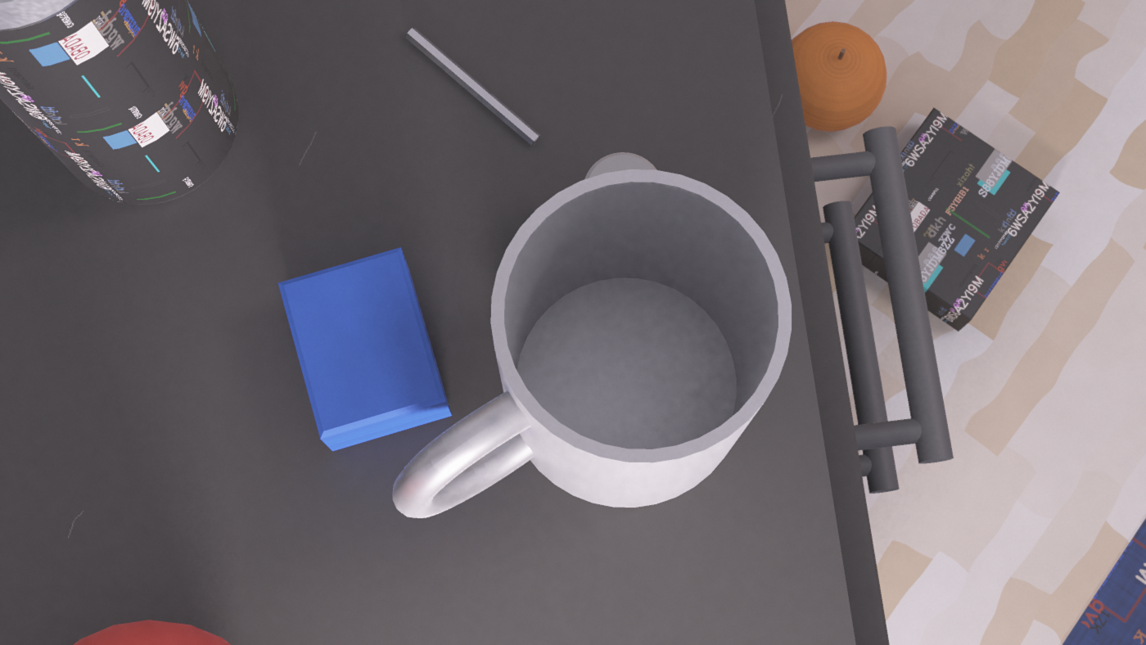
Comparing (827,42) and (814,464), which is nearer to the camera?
(814,464)

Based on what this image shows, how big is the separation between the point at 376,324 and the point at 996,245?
523 millimetres

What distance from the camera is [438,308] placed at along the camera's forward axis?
0.456m

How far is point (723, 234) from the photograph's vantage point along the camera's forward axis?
381 millimetres

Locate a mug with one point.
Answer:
(619,347)

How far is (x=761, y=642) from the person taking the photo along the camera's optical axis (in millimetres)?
436

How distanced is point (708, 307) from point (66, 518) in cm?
18.8

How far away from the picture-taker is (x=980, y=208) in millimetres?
870

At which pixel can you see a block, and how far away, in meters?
(364,349), 0.426 meters

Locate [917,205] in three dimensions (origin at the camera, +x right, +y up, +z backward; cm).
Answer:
(18.8, 6.4, -87.0)

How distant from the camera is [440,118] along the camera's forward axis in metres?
0.468

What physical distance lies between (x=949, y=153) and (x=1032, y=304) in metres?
0.097

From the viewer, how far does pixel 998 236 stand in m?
0.867

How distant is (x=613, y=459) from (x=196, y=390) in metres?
0.152

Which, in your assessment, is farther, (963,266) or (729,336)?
(963,266)

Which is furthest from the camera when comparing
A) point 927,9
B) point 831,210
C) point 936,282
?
point 927,9

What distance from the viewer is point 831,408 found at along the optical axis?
1.520 ft

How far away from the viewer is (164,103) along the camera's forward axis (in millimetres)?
403

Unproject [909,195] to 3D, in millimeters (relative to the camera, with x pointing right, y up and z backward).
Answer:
(184, 70, -872)
